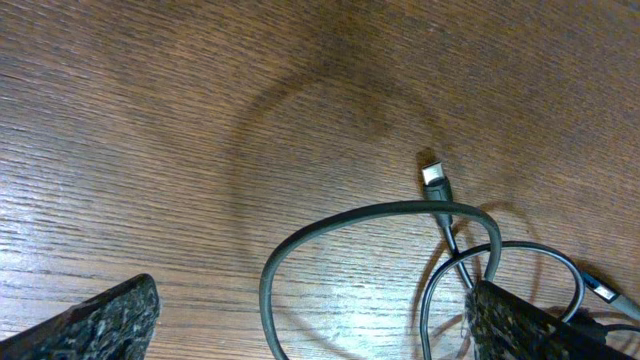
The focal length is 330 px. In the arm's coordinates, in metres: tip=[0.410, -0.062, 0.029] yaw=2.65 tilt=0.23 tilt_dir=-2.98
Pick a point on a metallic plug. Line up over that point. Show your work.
Metallic plug: at (433, 173)
Spot straight below the gripper: (302, 238)
Gap right in the image ≈ 0.053 m
Gap up in the image ≈ 0.023 m
Image right, in the arm's axes = (cos(yaw), sin(yaw)) = (cos(2.65), sin(2.65)) = (-0.882, 0.472)
Image up, in the arm's axes = (-sin(yaw), cos(yaw)) = (-0.472, -0.882)
Move = gap right × image right + gap up × image up = 0.053 × (-0.882, 0.472) + 0.023 × (-0.472, -0.882) = (-0.058, 0.005) m
New position = tip + move = (0.410, -0.062) + (-0.058, 0.005) = (0.352, -0.057) m
Length of the move = √((-0.058)² + 0.005²) = 0.058 m
Lined up before moving (within 0.02 m)? 0.058 ≥ 0.02, so no
